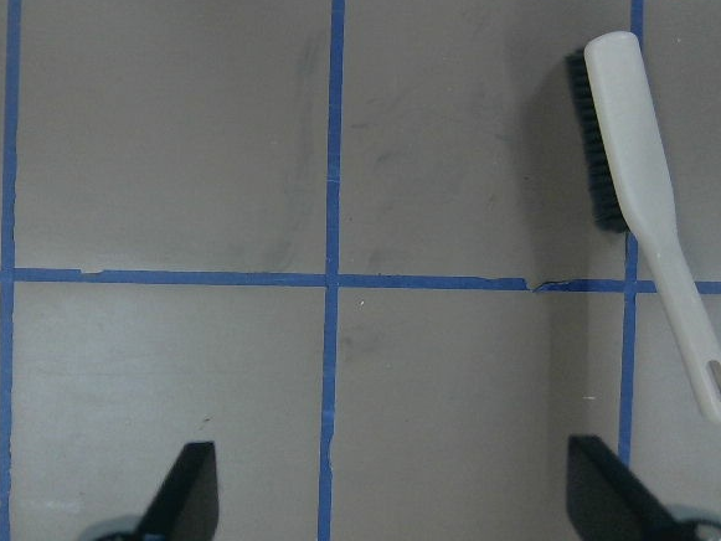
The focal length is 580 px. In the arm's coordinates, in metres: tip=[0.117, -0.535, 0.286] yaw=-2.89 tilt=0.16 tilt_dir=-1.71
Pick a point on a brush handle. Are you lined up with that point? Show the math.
Brush handle: at (711, 385)
Where the gripper would land: (343, 338)
Offset right in the image ≈ 0.232 m
Offset up in the image ≈ -0.029 m
Image right, in the arm's axes = (cos(yaw), sin(yaw)) = (cos(-2.89), sin(-2.89)) = (-0.969, -0.249)
Image up, in the arm's axes = (-sin(yaw), cos(yaw)) = (0.249, -0.969)
Move = offset right × image right + offset up × image up = 0.232 × (-0.969, -0.249) + (-0.029) × (0.249, -0.969) = (-0.232, -0.030) m
New position = tip + move = (0.117, -0.535) + (-0.232, -0.030) = (-0.115, -0.565) m
Distance to move = √((-0.232)² + (-0.030)²) = 0.234 m
Lined up (within 0.02 m)? 0.234 ≥ 0.02, so no
